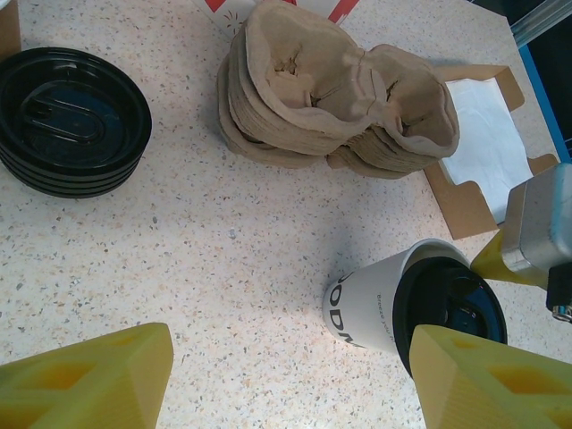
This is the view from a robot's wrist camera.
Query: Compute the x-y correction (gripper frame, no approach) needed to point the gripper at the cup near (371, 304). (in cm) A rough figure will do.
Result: right 6 centimetres, down 9 centimetres
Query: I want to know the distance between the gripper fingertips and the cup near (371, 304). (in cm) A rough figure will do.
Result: 16 centimetres
